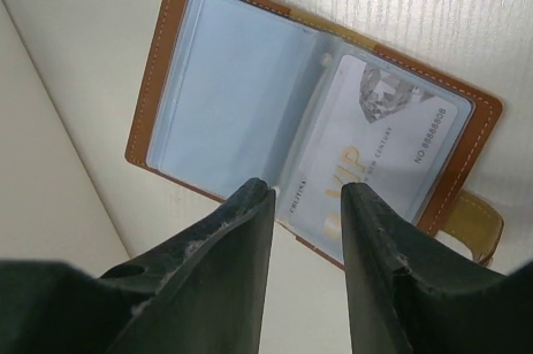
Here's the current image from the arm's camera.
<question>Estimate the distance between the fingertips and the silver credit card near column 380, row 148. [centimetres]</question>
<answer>Approx. 5.7 centimeters.</answer>
